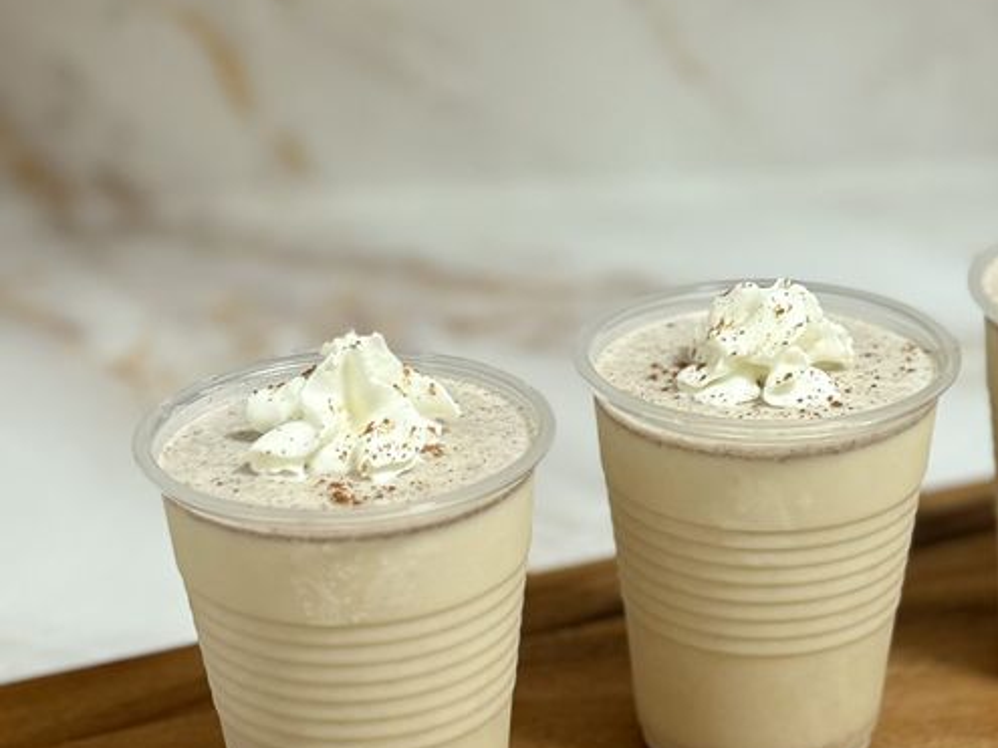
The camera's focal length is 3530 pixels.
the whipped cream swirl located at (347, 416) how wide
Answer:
3.1 cm.
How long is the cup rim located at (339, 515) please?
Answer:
6.4 cm.
